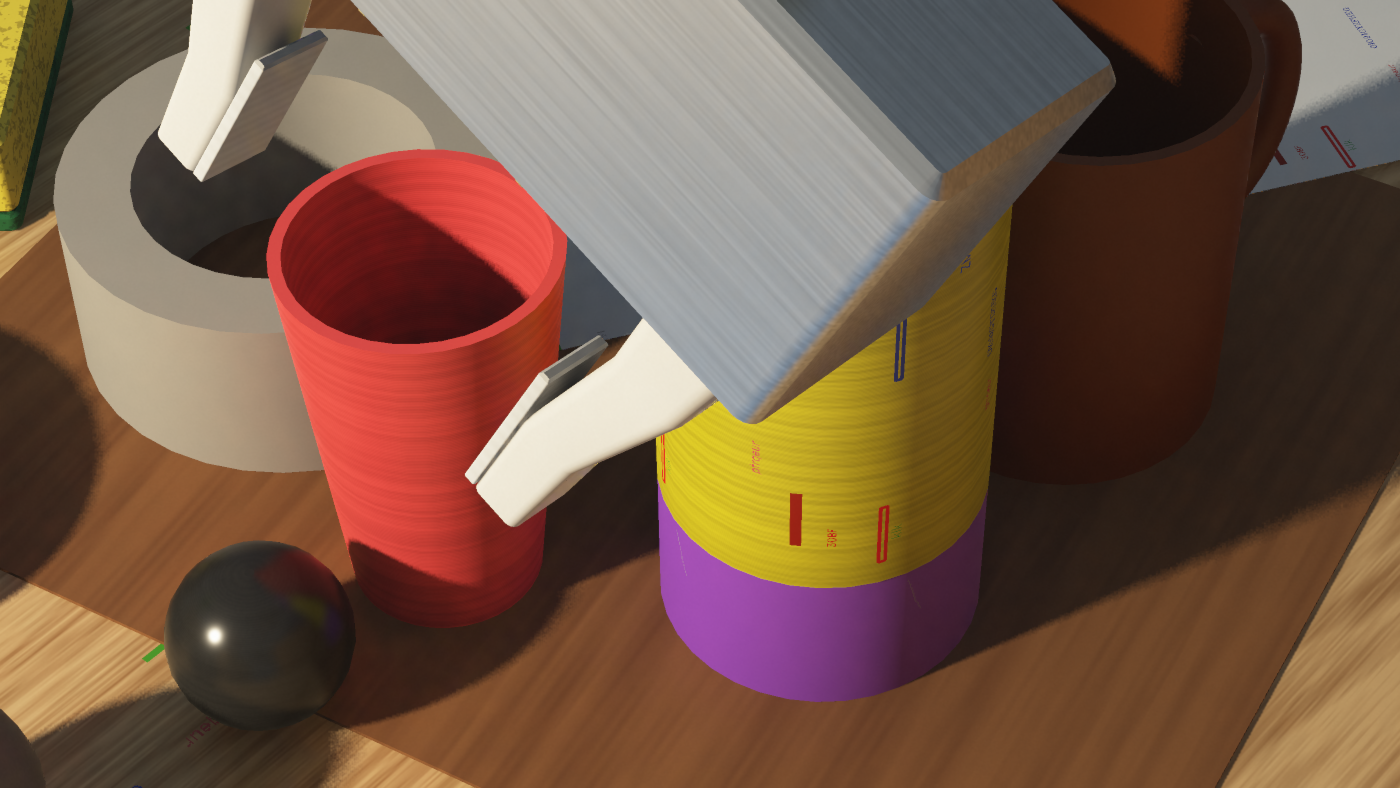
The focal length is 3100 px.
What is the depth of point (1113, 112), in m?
0.769
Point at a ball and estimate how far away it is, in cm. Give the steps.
Position in the image: (259, 635)
Opposite edges: (164, 635), (355, 635)
Size in pixels = 355 - 164 = 191 px
Actual size ≈ 4.2 cm
Distance from the camera = focal length × actual size / size in pixels = 3100 × 4.2 / 191 = 68.2 cm
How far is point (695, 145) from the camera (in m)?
0.409
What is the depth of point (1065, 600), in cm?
73.0
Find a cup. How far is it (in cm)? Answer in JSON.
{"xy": [423, 402], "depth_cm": 66.0}
